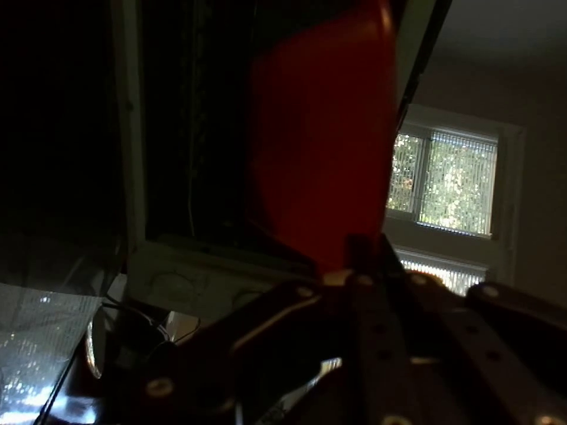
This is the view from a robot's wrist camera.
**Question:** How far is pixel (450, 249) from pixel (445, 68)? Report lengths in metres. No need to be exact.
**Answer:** 1.0

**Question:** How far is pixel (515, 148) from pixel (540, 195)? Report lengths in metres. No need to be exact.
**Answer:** 0.3

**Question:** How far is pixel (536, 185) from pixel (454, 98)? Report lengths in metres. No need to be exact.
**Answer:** 0.6

